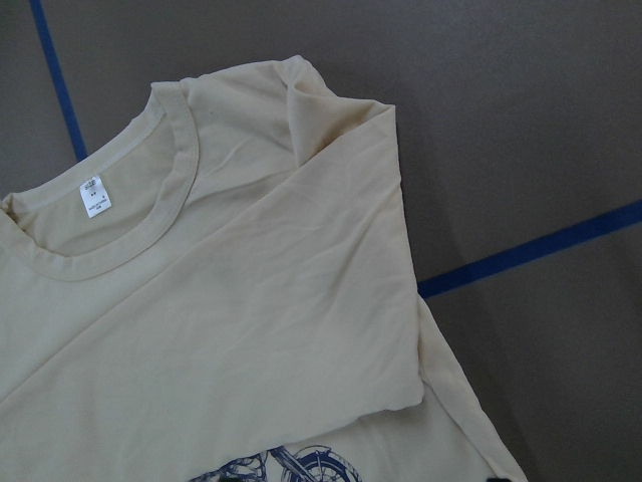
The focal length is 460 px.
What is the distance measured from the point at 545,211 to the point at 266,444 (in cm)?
20.5

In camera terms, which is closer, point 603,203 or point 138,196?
point 603,203

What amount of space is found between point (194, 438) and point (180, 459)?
0.057 feet

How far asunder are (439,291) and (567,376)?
2.98 inches

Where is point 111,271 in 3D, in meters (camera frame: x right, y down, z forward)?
(-0.148, 0.023, 0.326)

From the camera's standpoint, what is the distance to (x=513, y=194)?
24.8 centimetres

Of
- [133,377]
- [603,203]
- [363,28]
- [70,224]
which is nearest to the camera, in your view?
[603,203]

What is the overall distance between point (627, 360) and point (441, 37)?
0.196 m

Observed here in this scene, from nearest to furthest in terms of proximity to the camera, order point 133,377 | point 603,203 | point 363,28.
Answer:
1. point 603,203
2. point 363,28
3. point 133,377

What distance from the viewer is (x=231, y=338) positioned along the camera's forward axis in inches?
11.37

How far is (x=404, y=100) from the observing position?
0.875 feet

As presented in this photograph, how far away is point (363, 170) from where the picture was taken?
0.252 metres

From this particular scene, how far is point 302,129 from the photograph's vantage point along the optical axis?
26.0 cm

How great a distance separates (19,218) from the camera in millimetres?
356

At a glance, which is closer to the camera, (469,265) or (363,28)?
(469,265)

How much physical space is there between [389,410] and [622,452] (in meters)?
0.116

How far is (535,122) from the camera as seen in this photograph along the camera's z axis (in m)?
0.245

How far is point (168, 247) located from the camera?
0.312 meters

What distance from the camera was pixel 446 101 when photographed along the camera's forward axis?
0.259 m

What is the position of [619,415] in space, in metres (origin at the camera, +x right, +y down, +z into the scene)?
(0.149, 0.088, 0.231)

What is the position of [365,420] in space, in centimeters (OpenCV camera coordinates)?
(2.4, 10.0, 25.6)

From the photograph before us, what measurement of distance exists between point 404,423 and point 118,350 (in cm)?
19.8

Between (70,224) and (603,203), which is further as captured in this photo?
(70,224)
